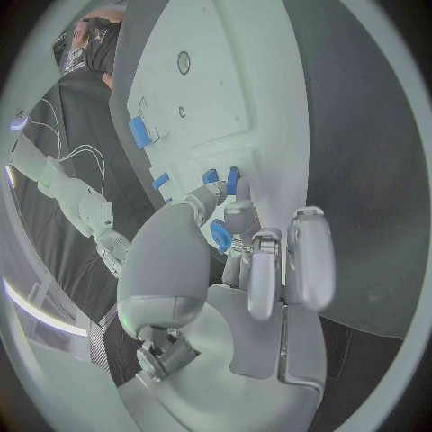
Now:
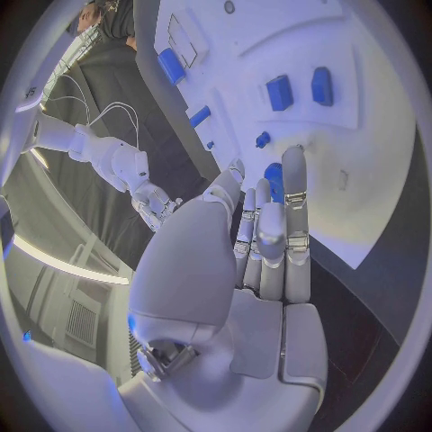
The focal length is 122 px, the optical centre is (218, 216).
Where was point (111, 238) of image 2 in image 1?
[68, 281]
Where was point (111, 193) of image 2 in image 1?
[69, 234]
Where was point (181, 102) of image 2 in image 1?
[146, 161]
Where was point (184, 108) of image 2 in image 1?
[148, 166]
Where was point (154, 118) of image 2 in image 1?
[118, 161]
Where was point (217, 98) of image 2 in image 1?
[174, 169]
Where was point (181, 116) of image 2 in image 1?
[145, 171]
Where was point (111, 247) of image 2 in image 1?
[68, 292]
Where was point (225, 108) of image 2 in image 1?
[180, 177]
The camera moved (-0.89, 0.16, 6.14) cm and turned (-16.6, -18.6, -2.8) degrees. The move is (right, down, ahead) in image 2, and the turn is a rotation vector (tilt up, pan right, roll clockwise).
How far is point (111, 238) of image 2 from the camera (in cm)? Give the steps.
Same point in image 1: (68, 281)
Lens distortion: too large to triangulate
Depth by eye ≈ 101.0 cm
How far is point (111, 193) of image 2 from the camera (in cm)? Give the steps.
Same point in image 1: (69, 234)
Lens distortion: too large to triangulate
Depth by eye ≈ 88.5 cm
